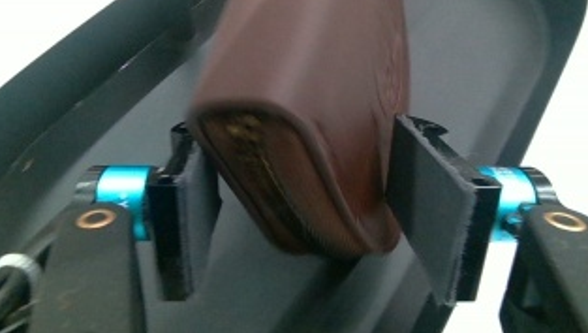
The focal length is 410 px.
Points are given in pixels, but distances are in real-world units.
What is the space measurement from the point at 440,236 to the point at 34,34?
209 millimetres

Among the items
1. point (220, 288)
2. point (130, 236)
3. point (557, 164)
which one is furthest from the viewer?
point (557, 164)

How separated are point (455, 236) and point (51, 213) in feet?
0.440

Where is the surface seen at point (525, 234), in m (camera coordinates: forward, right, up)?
(0.072, 0.039, -0.011)

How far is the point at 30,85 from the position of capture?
14.0 centimetres

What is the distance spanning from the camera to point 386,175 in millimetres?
112

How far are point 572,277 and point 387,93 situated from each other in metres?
0.060

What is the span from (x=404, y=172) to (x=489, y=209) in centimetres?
2.6

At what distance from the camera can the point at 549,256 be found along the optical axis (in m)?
0.064

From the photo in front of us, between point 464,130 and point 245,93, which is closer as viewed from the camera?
point 245,93

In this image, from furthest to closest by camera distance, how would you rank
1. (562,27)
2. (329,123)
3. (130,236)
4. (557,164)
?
(562,27) > (557,164) > (329,123) > (130,236)

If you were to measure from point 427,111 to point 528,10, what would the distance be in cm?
8.3

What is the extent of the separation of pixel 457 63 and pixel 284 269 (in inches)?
4.68

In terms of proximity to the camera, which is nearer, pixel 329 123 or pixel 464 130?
pixel 329 123

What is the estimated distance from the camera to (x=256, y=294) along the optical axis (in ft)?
0.437

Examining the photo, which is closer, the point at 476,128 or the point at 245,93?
the point at 245,93

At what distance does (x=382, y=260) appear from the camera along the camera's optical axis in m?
0.140

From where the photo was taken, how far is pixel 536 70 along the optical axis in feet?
0.595

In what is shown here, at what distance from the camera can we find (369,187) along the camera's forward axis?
0.100m

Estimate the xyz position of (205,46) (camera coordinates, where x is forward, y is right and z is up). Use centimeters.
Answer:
(18.3, -4.1, 5.5)

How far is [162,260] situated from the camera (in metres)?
0.082

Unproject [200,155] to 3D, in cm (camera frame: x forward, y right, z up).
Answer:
(8.8, -2.0, 0.2)

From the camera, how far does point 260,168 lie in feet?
0.259
